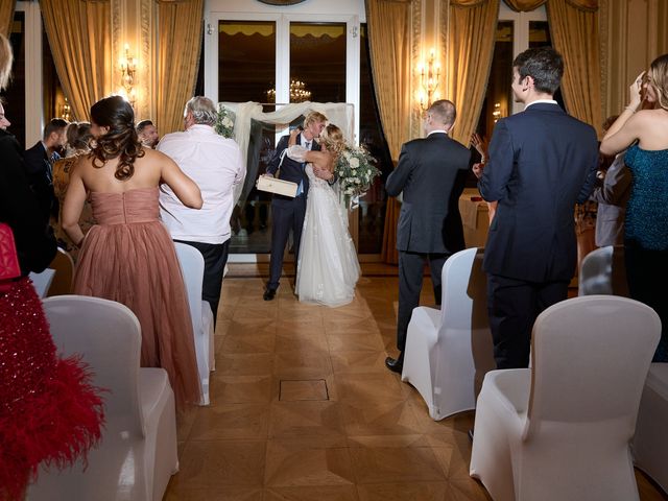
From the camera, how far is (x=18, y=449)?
5.57ft

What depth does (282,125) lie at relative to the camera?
857 centimetres

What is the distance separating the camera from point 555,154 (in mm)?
3080

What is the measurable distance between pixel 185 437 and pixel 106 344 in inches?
53.1

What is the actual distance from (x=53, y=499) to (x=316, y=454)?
1.22 m

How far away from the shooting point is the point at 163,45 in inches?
332

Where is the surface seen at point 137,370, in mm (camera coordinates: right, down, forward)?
(-631, 383, 2301)

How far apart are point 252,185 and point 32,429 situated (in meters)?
7.12

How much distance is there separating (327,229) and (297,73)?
3133 millimetres

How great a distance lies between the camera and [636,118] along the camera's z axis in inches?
120

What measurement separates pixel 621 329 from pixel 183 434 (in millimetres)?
2139

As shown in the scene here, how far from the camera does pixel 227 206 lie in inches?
174

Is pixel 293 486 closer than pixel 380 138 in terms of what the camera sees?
Yes

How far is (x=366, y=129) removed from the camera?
9.21 metres

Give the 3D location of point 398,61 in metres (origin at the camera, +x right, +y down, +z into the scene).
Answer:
(0.77, -2.28, 8.62)

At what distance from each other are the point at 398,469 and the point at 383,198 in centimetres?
655

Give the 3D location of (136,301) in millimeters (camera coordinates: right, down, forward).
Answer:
(-907, 232, 3291)

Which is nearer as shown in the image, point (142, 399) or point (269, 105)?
point (142, 399)

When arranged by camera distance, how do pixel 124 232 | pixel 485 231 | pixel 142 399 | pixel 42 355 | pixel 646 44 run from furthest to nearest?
pixel 646 44 > pixel 485 231 > pixel 124 232 > pixel 142 399 > pixel 42 355

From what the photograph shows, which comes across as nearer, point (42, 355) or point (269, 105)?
point (42, 355)

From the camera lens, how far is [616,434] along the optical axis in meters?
2.46

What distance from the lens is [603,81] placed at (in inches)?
341

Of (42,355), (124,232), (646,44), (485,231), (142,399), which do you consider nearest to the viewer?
(42,355)
